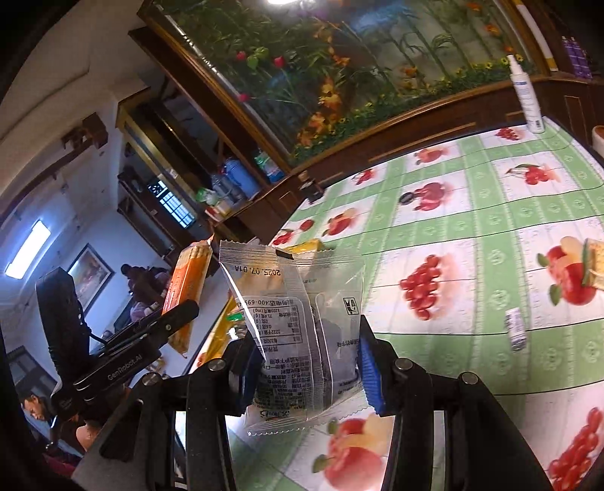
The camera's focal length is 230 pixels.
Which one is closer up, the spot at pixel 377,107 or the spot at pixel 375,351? the spot at pixel 375,351
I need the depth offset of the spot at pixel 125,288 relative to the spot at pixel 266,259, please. around 353.2 cm
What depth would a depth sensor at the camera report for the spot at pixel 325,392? around 9.4 cm
